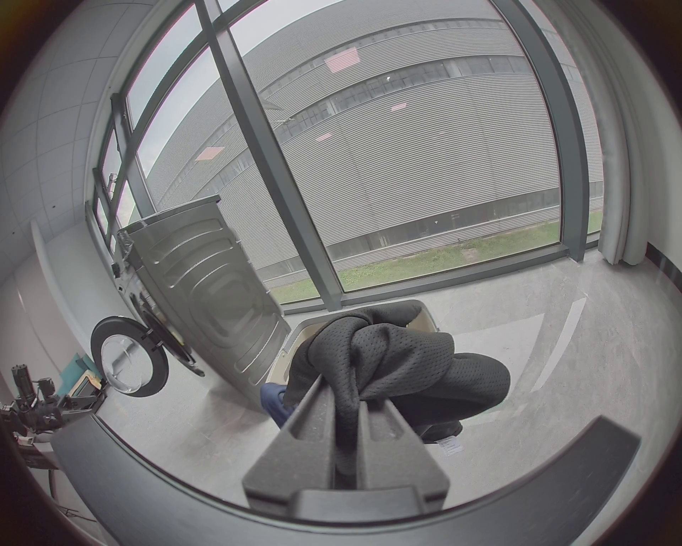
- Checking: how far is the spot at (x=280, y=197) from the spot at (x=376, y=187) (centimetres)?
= 47.4
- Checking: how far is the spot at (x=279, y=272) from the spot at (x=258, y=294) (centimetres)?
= 52.0
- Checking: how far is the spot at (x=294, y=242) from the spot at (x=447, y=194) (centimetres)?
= 80.2
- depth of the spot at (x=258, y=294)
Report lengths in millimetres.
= 740
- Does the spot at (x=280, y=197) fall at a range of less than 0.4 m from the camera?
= No.
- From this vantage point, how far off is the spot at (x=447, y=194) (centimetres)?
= 78.5
